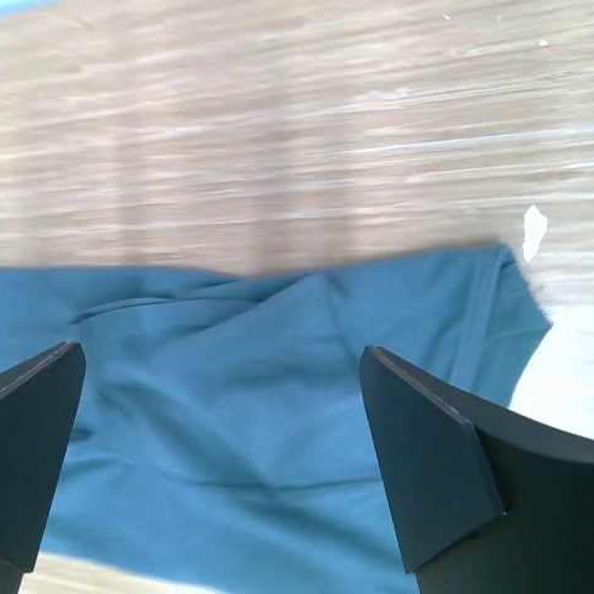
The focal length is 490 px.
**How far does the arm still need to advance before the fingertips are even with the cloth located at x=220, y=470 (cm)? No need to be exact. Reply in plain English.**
The forward offset of the cloth located at x=220, y=470 from the gripper's fingertips along the gripper's axis is 4 cm.

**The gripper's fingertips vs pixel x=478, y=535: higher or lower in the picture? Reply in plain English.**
The gripper's fingertips are higher in the picture.

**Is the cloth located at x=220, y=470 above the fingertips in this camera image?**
No.

